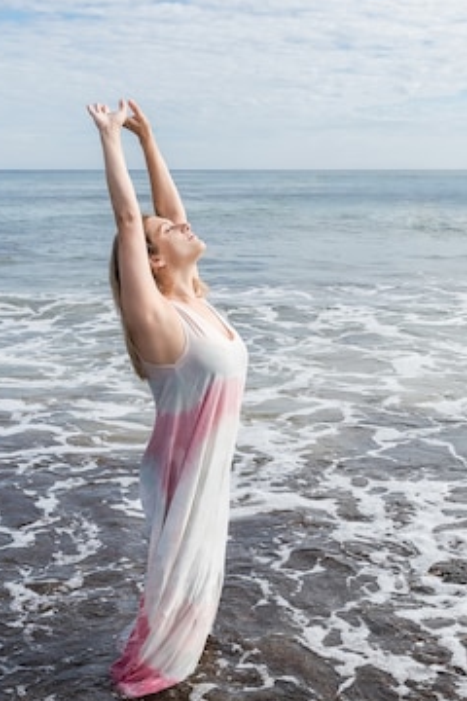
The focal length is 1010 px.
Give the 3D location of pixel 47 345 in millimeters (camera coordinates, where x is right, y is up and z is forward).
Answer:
(-2683, 67, 14527)

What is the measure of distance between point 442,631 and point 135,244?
285cm

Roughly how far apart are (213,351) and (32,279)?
19.2m

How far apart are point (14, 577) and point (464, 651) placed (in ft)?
9.09

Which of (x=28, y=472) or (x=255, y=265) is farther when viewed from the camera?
(x=255, y=265)

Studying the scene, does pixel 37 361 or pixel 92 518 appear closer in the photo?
pixel 92 518

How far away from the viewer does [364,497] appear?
7.79 m

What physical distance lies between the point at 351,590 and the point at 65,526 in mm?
2187

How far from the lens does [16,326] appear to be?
16413 mm

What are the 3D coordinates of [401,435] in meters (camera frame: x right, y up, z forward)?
(1.60, -0.80, 9.53)

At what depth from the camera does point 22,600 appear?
5909mm

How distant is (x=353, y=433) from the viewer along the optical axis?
9602 mm

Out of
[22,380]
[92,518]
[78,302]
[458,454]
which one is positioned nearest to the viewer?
[92,518]

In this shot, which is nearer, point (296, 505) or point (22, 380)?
point (296, 505)

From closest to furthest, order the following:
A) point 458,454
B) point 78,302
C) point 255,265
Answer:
point 458,454 < point 78,302 < point 255,265

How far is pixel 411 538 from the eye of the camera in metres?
6.94

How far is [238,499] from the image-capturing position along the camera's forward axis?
7763 mm

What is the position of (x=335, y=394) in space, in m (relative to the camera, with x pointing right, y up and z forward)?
(1.15, -0.49, 11.32)

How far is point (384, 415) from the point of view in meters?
10.3

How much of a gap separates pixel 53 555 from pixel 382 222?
3971 centimetres

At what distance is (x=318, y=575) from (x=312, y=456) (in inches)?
101

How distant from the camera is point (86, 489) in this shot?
26.0 feet

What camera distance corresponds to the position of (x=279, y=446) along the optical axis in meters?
9.17
